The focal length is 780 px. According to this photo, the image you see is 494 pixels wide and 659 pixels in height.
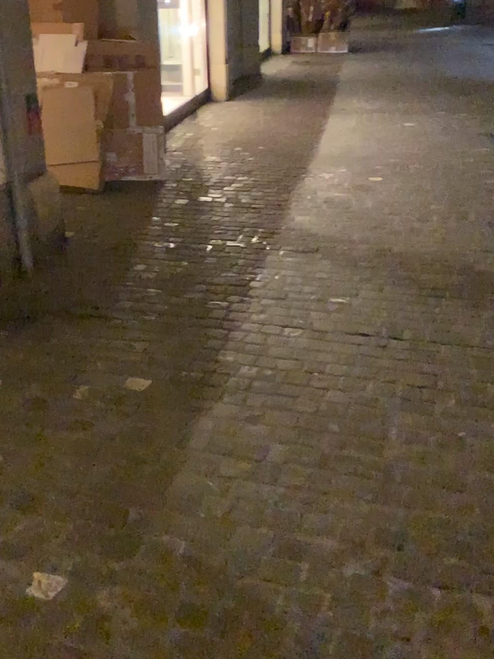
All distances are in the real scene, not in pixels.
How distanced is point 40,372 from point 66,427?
430 mm

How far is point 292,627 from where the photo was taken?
1843 mm

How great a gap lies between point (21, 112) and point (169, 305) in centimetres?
131

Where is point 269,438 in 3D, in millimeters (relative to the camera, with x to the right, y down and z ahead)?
(74, 351, 2574)

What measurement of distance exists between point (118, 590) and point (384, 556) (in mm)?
677

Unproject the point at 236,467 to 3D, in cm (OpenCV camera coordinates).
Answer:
(-3, 42, 242)

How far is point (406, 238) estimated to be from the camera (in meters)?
4.47

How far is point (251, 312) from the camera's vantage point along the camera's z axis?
3484 millimetres

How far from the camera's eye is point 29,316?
3.45m

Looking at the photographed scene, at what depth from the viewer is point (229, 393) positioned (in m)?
2.83

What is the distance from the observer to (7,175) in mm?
3723

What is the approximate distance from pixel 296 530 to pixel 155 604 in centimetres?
44

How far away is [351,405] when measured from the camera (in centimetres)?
276

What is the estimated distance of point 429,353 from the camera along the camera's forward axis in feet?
10.3

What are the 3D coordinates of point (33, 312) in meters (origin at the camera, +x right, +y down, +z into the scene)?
(-0.95, -0.08, 3.48)

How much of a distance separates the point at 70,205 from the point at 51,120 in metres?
0.60

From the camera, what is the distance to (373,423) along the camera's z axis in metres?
2.65
